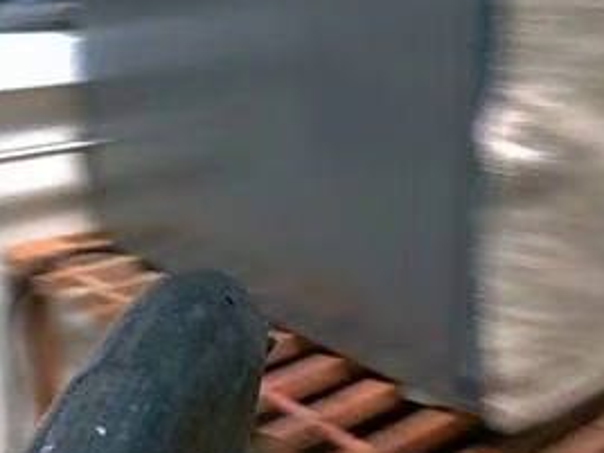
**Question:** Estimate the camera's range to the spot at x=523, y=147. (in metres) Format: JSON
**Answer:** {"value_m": 0.421}

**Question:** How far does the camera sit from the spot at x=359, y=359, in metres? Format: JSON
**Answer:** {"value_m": 0.556}

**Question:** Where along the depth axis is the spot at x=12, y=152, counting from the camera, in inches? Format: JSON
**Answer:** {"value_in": 30.7}

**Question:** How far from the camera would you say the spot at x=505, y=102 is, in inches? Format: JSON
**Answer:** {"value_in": 16.5}

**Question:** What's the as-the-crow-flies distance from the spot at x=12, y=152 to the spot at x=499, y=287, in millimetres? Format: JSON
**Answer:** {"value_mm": 484}

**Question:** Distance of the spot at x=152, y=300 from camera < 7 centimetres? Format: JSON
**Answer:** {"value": false}

